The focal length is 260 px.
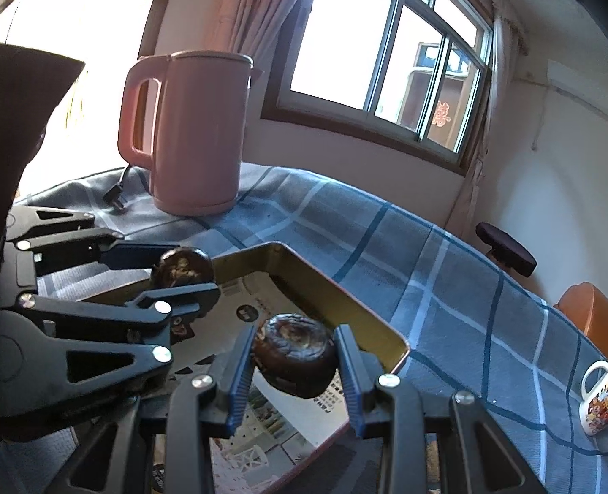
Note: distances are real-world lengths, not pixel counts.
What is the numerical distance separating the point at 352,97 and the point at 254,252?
1353 mm

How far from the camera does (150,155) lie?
1.011 feet

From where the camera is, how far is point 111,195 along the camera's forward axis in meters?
0.285

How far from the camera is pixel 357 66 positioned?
1.130 metres

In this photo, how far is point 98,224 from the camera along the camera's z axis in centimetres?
25.3

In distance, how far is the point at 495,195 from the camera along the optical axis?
192.1cm

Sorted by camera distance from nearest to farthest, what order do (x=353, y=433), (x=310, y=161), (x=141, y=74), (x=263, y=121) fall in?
(x=353, y=433)
(x=141, y=74)
(x=263, y=121)
(x=310, y=161)

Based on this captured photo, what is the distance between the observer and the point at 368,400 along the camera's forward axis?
0.227 feet

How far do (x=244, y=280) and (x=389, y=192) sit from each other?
1566mm

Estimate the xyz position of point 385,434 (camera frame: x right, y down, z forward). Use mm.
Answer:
(26, 57, 62)

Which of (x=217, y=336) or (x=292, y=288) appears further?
(x=292, y=288)

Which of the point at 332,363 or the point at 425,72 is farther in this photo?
the point at 425,72

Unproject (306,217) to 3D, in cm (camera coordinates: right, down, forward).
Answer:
(0.4, -4.2, 36.2)

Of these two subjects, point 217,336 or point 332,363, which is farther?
point 217,336

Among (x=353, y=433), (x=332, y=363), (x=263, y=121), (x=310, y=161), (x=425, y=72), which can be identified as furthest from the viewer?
(x=425, y=72)

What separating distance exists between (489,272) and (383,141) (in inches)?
49.87

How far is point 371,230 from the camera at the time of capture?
34.4 centimetres

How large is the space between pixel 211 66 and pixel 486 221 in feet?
8.486

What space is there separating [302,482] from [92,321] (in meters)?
0.136

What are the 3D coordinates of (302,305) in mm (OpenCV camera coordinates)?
(-1, 52, 228)

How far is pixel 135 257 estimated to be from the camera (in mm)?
128

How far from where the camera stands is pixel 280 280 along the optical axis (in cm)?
24.1

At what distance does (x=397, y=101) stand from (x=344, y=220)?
1465 millimetres
